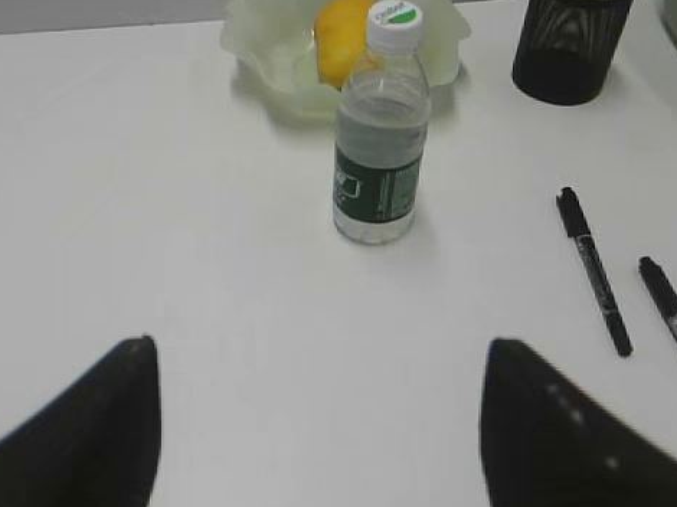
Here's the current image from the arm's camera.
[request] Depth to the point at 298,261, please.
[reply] 493 mm.
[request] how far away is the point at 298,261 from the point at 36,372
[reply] 180 mm.
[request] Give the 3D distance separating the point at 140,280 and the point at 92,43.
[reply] 302 mm.
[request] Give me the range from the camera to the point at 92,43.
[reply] 659 mm.
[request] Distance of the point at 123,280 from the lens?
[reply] 476 mm.
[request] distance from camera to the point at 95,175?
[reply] 541 mm.
